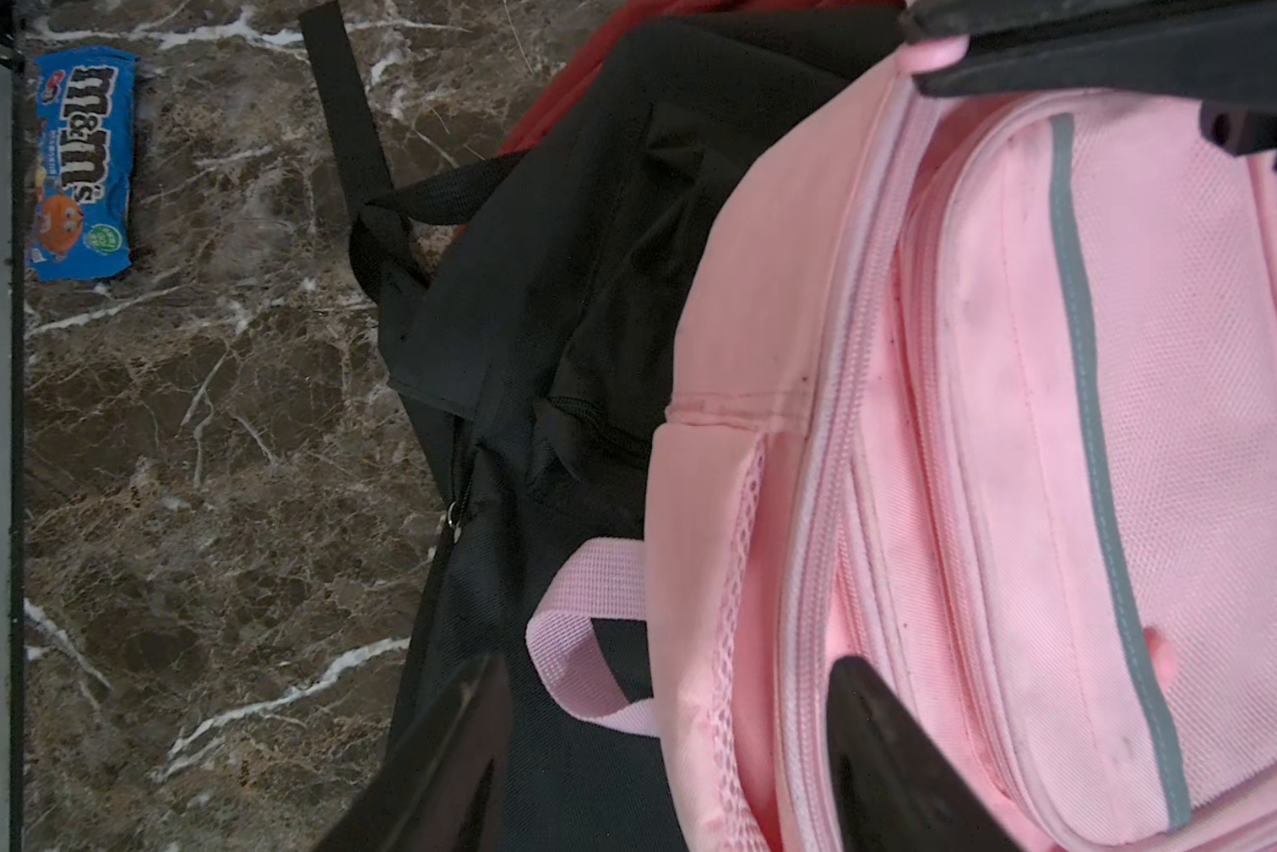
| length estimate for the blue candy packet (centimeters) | 13.3 |
